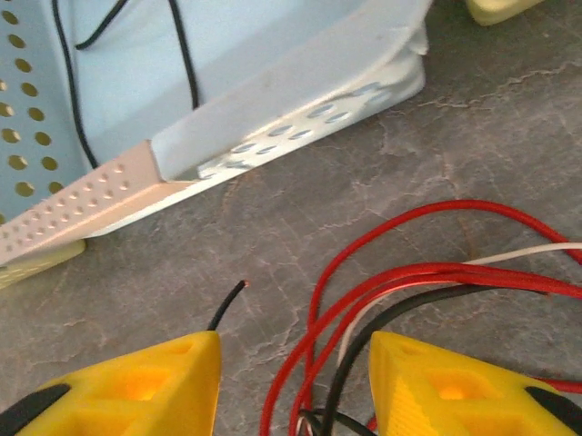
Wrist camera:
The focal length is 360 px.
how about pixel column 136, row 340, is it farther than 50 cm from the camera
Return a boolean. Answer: False
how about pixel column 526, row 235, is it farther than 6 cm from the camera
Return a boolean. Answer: True
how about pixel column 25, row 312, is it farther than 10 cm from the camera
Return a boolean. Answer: True
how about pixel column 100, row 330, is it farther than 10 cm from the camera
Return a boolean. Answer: True
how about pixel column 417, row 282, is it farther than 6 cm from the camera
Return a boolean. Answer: True
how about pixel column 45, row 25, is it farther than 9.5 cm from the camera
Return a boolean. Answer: True
